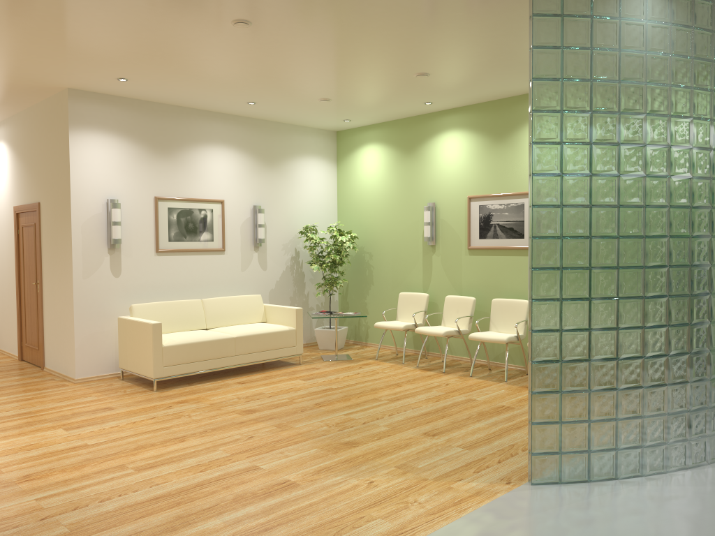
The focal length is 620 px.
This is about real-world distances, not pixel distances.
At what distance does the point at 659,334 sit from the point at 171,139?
6.11m

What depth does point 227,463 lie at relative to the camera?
445cm

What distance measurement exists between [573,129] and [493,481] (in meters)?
2.34

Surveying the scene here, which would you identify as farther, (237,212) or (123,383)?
(237,212)

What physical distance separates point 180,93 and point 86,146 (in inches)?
48.6

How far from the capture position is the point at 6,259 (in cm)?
884

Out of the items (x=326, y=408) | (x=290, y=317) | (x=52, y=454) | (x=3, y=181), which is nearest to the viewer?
(x=52, y=454)

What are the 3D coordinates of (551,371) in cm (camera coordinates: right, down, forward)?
(125, 67, 399)

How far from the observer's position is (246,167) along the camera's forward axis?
865 cm

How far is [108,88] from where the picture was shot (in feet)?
23.0

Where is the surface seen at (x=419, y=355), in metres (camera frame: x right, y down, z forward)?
(0.78, 1.11, 7.85)

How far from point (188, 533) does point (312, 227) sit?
6.07 meters

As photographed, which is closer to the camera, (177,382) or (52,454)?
(52,454)

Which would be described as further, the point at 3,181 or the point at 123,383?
the point at 3,181

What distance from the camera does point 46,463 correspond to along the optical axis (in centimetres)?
450

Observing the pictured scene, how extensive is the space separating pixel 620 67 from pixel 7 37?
4.88m

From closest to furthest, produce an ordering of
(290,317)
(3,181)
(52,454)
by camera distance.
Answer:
(52,454)
(290,317)
(3,181)

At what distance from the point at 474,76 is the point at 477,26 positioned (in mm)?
1565

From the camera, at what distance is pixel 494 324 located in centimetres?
756

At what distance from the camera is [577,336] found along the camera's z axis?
3.99 meters

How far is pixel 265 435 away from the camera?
16.7 ft

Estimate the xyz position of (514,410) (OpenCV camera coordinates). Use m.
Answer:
(1.48, 1.33, 5.80)

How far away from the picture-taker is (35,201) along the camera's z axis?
25.8ft
